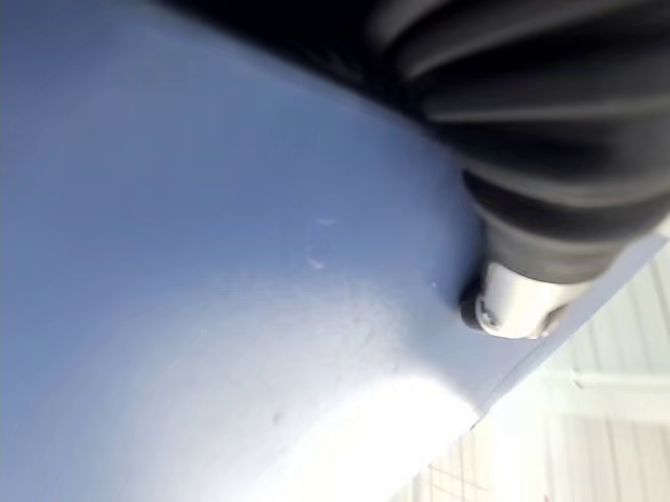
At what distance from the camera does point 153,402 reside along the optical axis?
6.2cm

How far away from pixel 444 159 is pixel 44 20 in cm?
6.3

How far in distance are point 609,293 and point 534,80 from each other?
0.119m

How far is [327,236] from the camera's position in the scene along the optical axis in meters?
0.063

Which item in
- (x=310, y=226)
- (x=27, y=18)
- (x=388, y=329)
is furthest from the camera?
(x=388, y=329)

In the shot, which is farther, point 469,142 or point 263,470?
point 263,470

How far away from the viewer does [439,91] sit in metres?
0.057

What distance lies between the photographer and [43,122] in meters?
0.037

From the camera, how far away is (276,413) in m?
0.080

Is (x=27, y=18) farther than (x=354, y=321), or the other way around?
(x=354, y=321)

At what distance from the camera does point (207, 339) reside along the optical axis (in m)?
0.061

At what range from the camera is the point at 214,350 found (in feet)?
0.206

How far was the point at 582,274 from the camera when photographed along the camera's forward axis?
7.3 centimetres

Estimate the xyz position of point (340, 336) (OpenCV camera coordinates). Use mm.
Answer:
(0, 16, 77)

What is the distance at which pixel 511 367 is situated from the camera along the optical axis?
133 mm

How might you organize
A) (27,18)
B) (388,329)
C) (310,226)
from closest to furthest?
1. (27,18)
2. (310,226)
3. (388,329)

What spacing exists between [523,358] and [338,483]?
87mm

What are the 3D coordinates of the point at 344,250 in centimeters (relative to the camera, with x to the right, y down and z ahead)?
(0.1, -0.4, 6.7)

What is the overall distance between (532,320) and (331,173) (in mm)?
66

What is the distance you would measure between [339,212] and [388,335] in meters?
0.039

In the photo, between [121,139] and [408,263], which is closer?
[121,139]

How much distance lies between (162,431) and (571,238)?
89 mm

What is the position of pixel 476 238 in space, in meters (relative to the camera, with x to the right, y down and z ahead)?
(0.035, -0.008, 0.086)
